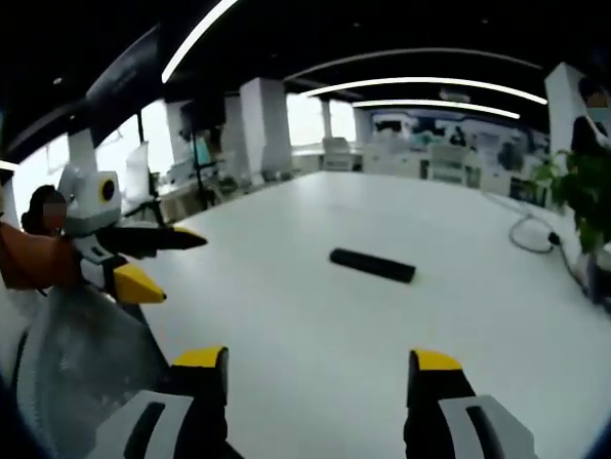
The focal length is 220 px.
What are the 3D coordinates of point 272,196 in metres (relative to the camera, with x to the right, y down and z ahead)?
(-0.135, -0.133, 0.867)

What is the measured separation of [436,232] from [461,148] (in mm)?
2372

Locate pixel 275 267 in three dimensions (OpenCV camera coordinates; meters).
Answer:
(-0.055, 0.068, 0.383)

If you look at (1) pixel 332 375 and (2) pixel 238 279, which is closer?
(1) pixel 332 375

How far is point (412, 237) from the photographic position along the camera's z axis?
432mm

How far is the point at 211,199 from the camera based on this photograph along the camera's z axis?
217.2 cm

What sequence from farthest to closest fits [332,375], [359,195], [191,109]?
[191,109] → [359,195] → [332,375]

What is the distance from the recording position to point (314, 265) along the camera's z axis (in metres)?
0.375

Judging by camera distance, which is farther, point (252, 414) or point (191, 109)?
point (191, 109)

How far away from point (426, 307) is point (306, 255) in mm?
238

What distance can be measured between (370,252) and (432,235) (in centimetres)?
16.8

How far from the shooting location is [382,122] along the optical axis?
4.484 meters

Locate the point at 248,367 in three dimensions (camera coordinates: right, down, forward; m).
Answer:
(-0.064, 0.148, 0.197)

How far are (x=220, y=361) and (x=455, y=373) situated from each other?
0.362 ft

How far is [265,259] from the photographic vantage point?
41.4 centimetres

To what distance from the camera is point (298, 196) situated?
32.58 inches

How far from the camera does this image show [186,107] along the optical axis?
161.4 cm

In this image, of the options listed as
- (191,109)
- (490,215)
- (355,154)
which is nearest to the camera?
(490,215)

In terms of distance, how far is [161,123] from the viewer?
285.6cm

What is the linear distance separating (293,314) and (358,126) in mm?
5434

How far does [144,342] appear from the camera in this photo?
222mm

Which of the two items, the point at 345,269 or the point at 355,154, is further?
the point at 355,154

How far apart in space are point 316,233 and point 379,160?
253.2 centimetres
